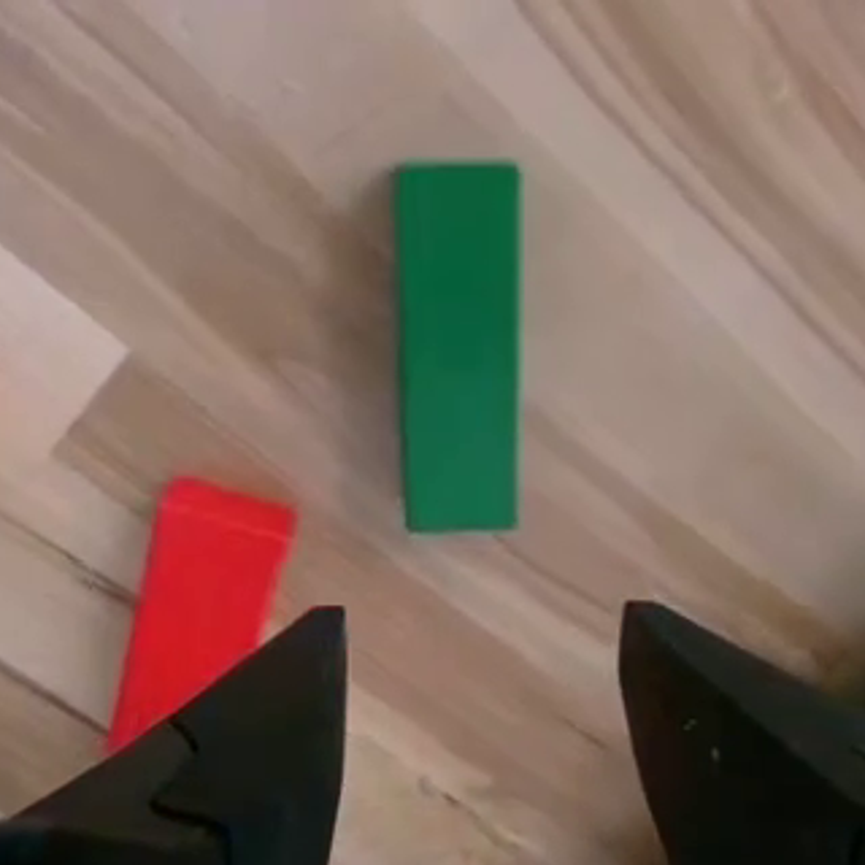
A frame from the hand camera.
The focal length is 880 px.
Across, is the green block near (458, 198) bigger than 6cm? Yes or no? No.
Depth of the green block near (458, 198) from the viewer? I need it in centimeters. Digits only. 16.5
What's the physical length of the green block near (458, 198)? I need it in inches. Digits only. 3.0
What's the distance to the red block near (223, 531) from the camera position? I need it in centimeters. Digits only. 19.0
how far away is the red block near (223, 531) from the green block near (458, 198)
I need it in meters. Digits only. 0.084
